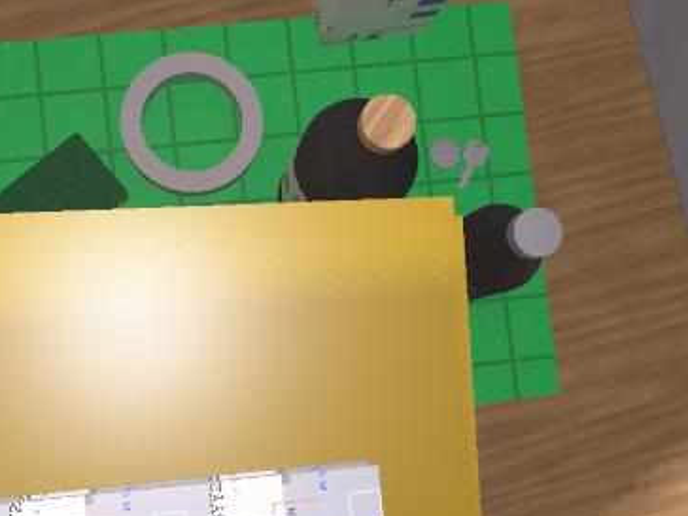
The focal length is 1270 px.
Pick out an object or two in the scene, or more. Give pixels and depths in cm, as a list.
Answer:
- bottle (354,154): 73.8 cm

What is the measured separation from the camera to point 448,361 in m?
0.53

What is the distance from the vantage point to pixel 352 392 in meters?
0.52

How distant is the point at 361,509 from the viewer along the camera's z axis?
19.30 inches

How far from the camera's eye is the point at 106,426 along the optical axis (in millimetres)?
509

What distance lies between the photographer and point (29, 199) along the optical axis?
93.3 centimetres

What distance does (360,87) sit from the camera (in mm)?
1000
